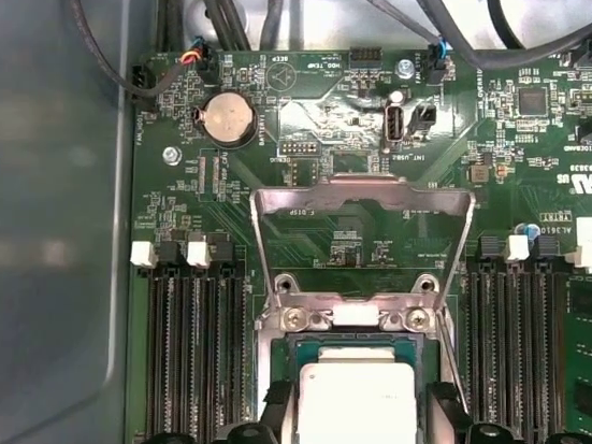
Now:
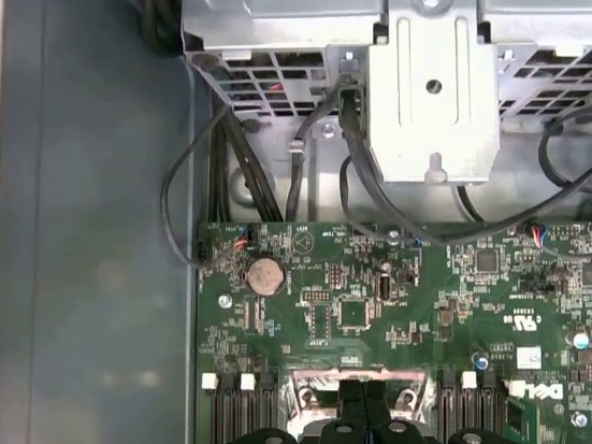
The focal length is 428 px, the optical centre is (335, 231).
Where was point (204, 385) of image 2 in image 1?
[136, 260]
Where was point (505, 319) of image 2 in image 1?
[559, 179]
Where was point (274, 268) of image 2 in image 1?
[240, 105]
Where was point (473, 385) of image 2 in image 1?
[523, 255]
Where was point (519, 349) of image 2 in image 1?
[579, 220]
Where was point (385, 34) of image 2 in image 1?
out of view
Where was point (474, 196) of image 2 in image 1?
[510, 28]
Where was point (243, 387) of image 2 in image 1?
[191, 261]
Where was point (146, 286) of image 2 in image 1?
[32, 68]
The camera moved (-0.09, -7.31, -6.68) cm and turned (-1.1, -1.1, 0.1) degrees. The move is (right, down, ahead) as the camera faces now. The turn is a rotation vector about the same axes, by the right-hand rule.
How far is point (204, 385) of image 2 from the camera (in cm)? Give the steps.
Match in image 1: (136, 260)
Lens distortion: small
Without the rotation = (136, 260) rotated by (1.1, 1.1, -0.1) degrees = (146, 252)
Disparity in y = 252 − 385 = -133 px
Pixels from centre = 252 − 231 = 21 px
Depth = (focal length × move down − pixels from centre × move ahead) / disparity = (428 × (-7.31) − 21 × (-6.68)) / (-133) = (-3128.68 − (-140.28)) / (-133) = -2988.4 / (-133) = 22.5 cm
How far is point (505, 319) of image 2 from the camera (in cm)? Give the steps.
Match in image 1: (559, 179)
Lens distortion: small
Without the rotation = (559, 179) rotated by (1.1, 1.1, -0.1) degrees = (570, 170)
Disparity in y = 170 − 319 = -149 px
Pixels from centre = 170 − 231 = -61 px
Depth = (focal length × move down − pixels from centre × move ahead) / disparity = (428 × (-7.31) − (-61) × (-6.68)) / (-149) = (-3128.68 − 407.48) / (-149) = -3536.16 / (-149) = 23.7 cm
